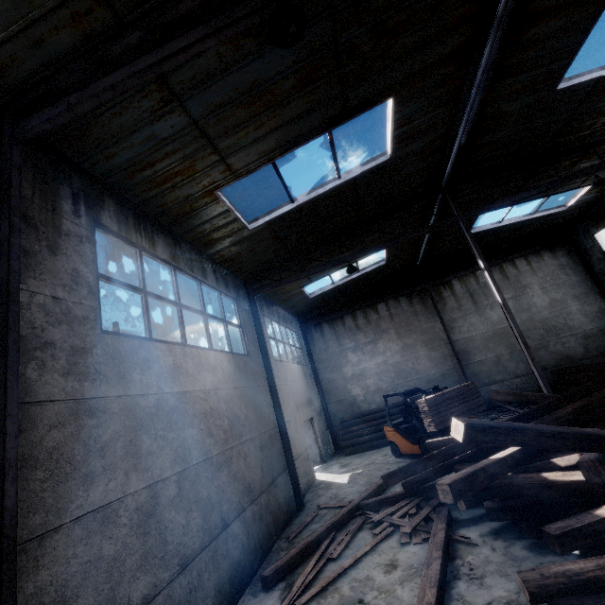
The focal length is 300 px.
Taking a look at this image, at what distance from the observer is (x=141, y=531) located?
4.14 m

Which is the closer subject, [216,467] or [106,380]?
[106,380]

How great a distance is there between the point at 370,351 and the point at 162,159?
14.9 m

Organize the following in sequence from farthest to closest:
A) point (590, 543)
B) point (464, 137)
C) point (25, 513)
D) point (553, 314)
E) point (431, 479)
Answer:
point (553, 314), point (464, 137), point (431, 479), point (590, 543), point (25, 513)

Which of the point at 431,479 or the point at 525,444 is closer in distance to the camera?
the point at 525,444

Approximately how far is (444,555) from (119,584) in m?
4.75

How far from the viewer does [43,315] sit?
12.6 feet

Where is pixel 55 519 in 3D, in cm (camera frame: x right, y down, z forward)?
(-264, 232, 323)

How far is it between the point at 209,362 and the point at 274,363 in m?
4.90

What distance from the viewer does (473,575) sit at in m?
4.51

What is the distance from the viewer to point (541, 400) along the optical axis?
7.02 m

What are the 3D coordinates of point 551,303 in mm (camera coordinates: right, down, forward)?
(13304, 76, 16156)

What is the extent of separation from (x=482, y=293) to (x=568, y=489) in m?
14.4

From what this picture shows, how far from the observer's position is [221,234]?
8609 millimetres

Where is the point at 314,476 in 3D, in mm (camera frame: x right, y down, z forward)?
(469, 6928, 12016)

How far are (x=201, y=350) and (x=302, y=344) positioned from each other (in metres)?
11.2

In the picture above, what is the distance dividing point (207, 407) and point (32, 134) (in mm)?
5412

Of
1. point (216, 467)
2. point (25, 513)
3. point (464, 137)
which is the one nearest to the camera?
point (25, 513)

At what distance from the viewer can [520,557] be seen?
459 centimetres

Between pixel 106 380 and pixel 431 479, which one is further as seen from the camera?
pixel 431 479

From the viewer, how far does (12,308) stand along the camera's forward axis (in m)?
3.28

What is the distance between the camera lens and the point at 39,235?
414cm

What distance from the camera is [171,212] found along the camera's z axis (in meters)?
7.12
